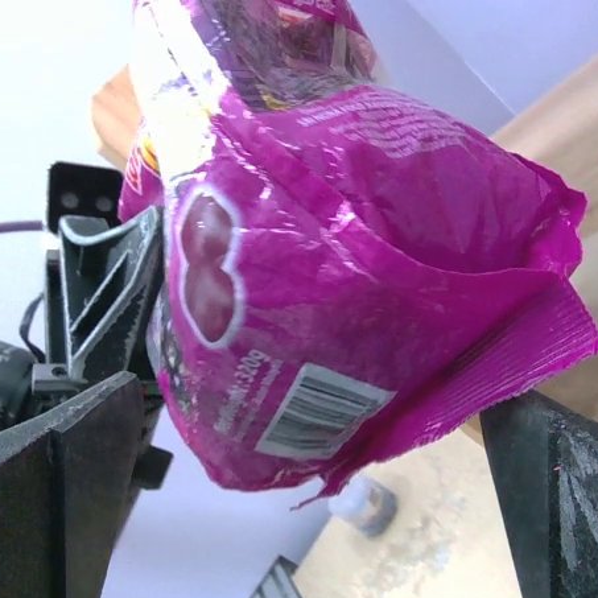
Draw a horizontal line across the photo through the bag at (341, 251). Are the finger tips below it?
Yes.
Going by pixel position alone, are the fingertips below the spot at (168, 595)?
No.
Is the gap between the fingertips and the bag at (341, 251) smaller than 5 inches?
Yes.
